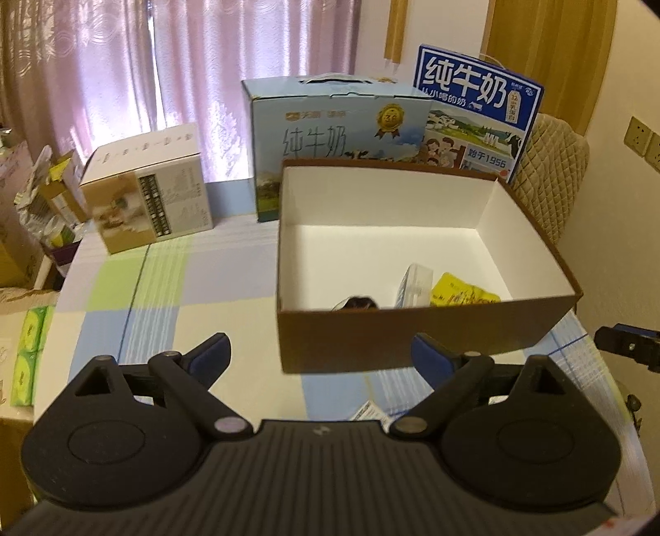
A string stretched from point (269, 459) to point (225, 67) would measure 1386 millimetres.
How much farther point (505, 281) is than point (432, 469) from the camera: 374 millimetres.
A string stretched from point (432, 469) to point (505, 281) would measure 459 millimetres.
Along the optical axis, point (228, 21) is offset behind point (194, 313) by 562 millimetres.
